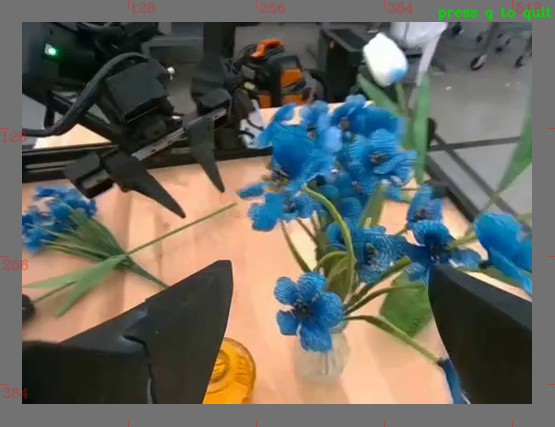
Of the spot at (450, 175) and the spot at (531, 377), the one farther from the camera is the spot at (450, 175).
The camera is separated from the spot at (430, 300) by 10 cm.
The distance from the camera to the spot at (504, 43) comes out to 360 cm.
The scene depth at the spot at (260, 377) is 38 cm.
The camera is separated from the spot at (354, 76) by 217 cm.
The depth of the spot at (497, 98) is 286 cm.
